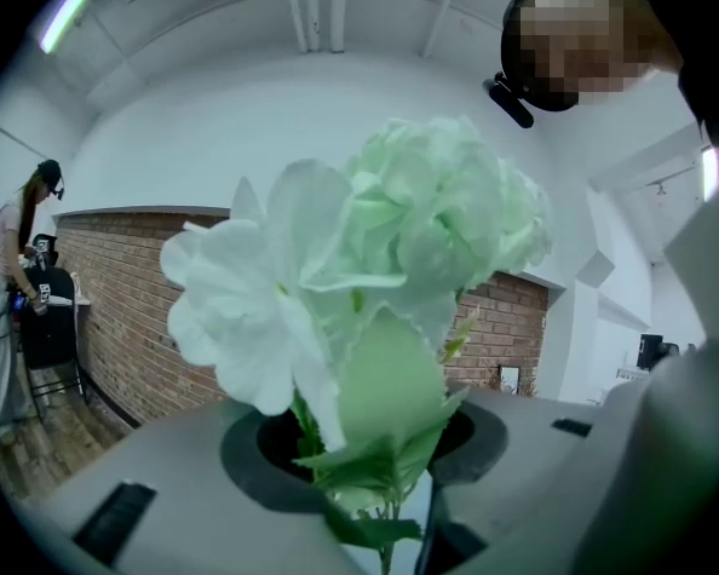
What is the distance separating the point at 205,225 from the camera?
682 millimetres

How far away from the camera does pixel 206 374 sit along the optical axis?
63.8cm

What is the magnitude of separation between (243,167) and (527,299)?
5.127 ft

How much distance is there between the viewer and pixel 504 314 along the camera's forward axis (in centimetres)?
79.9

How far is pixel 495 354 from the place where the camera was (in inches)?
30.64

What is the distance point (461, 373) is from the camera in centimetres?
75.3

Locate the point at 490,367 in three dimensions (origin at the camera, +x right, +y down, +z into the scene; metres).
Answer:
(0.677, 0.415, 0.770)

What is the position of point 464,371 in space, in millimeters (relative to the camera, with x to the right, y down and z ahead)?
(502, 404, 755)

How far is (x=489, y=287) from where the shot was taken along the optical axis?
799 millimetres

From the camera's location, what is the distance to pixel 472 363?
76.2 cm

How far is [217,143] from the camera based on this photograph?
1.921ft

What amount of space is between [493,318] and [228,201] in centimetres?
130.4

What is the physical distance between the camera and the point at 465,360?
0.76 m

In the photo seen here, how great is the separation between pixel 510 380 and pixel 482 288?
532mm

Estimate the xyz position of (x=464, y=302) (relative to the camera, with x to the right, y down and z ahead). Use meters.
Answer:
(0.491, 0.069, 0.780)
